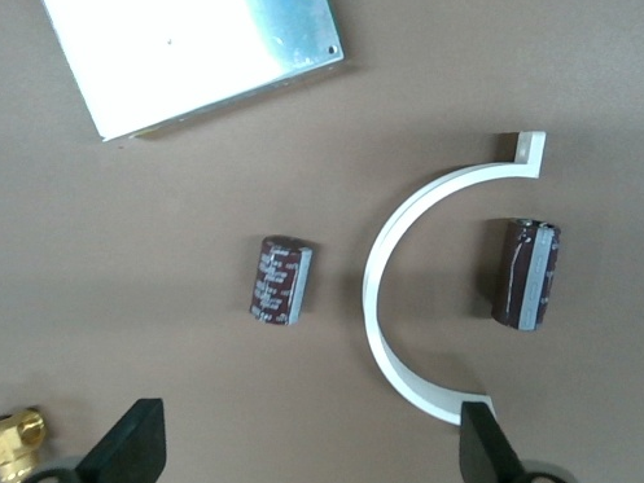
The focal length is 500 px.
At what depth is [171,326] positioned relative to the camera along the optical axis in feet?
1.074

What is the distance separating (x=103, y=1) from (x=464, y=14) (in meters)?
0.187

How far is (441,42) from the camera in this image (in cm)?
27.8

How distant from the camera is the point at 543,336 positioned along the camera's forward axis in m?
0.320

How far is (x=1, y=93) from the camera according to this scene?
294 millimetres

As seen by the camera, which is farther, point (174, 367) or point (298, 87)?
point (174, 367)

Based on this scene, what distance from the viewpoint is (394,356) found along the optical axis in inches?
12.66

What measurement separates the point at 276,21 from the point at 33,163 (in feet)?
0.566

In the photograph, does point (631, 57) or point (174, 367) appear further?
point (174, 367)

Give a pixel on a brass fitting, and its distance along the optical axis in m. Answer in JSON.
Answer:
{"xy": [11, 442], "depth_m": 0.327}

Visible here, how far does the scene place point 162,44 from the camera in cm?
24.8

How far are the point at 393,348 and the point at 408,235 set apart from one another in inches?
3.02

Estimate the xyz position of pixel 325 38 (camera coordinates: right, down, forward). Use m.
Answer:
(0.002, -0.099, 0.244)

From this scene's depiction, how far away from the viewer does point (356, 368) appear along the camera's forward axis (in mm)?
330

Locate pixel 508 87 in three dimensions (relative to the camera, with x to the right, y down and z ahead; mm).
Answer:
(107, -89, 282)

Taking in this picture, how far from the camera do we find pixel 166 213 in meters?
0.308

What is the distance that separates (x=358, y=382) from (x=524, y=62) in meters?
0.222
